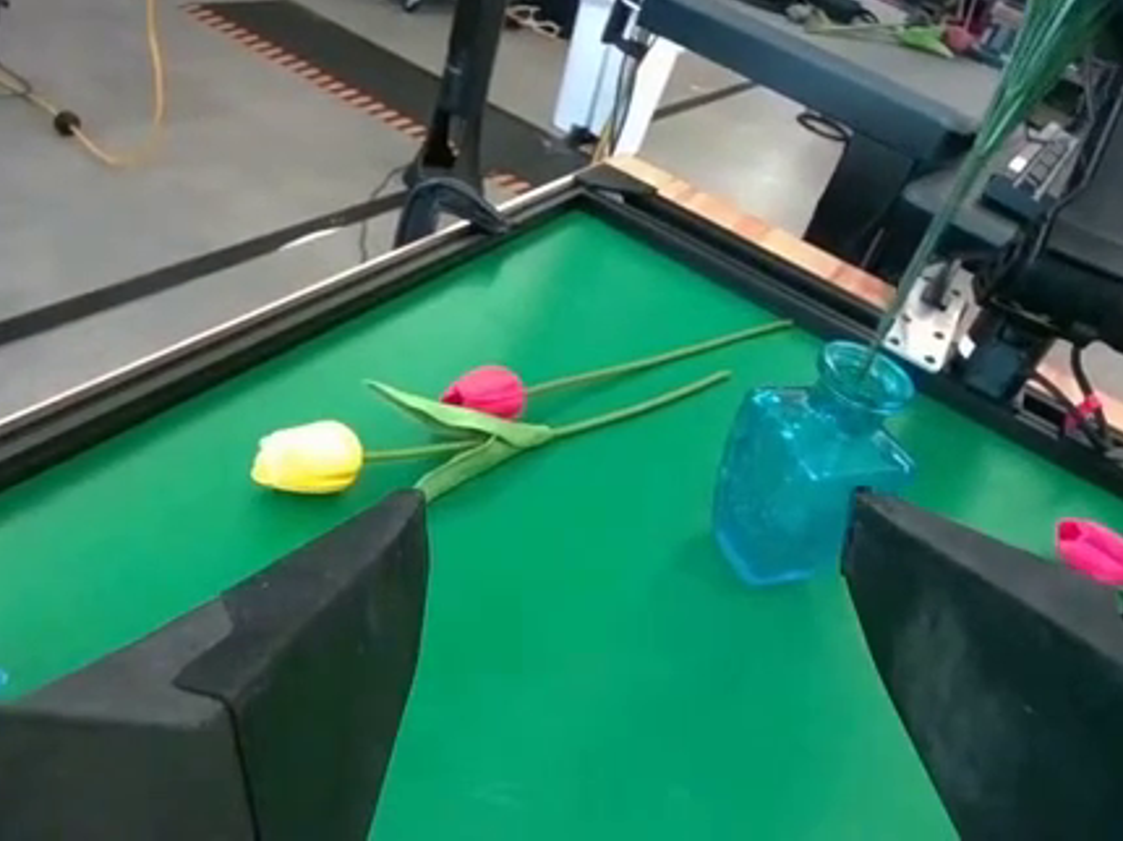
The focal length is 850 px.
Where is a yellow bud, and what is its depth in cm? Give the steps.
Location: (306, 463)
Opposite edges: (257, 457), (361, 457)
Span in the image = 361 - 257 = 104 px
True span ≈ 4.6 cm
Distance from the camera = focal length × true span / span in the image = 850 × 4.6 / 104 = 37.6 cm
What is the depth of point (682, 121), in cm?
373.9
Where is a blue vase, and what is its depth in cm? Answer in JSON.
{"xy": [816, 450], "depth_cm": 38.5}
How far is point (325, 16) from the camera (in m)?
3.583
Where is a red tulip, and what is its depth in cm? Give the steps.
Location: (487, 387)
Opposite edges: (457, 381), (522, 397)
Span in the image = √((522 - 457)² + (397 - 381)²) = 67 px
True span ≈ 3.8 cm
Distance from the camera = focal length × true span / span in the image = 850 × 3.8 / 67 = 48.2 cm
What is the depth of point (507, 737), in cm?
33.2
